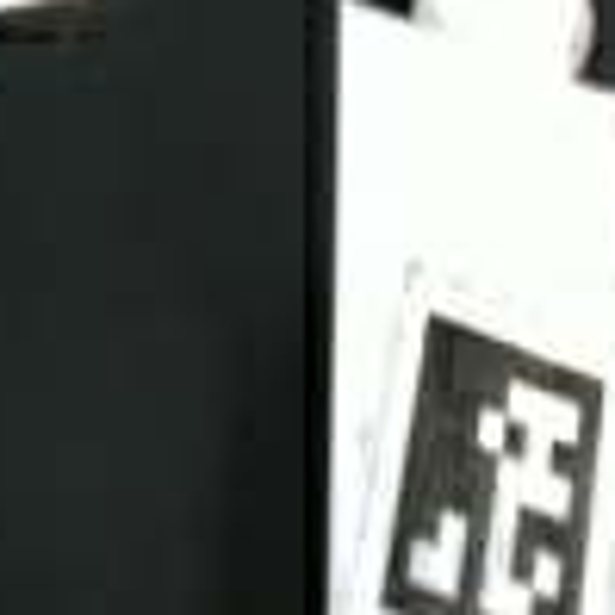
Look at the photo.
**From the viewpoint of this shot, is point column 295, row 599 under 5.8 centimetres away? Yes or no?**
no

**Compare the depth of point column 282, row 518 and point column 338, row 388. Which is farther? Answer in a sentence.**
Of point column 282, row 518 and point column 338, row 388, the one with the larger depth is point column 282, row 518.

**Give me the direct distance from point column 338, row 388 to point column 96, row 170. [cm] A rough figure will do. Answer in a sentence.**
The 3D distance between point column 338, row 388 and point column 96, row 170 comes to 7 centimetres.

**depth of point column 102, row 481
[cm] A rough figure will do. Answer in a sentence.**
The image puts point column 102, row 481 at a depth of 14 centimetres.

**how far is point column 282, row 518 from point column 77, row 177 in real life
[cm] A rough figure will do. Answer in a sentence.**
The distance of point column 77, row 177 from point column 282, row 518 is about 5 centimetres.

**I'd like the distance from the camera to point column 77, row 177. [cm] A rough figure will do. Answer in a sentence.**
From the lens, point column 77, row 177 is about 16 centimetres away.

